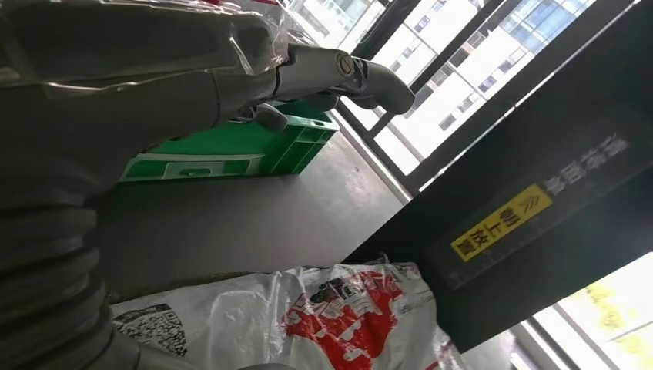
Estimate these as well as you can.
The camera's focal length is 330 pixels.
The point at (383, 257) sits thirty-five centimetres from the camera.
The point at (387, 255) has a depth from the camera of thirty-five centimetres.
